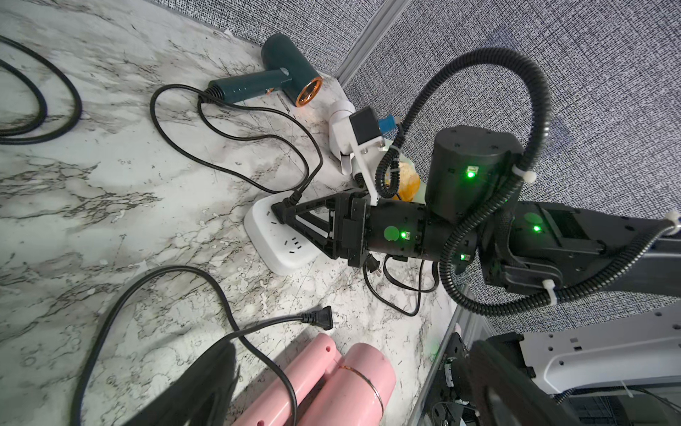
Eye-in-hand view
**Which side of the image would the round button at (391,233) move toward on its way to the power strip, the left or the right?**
left

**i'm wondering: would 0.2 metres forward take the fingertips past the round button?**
yes

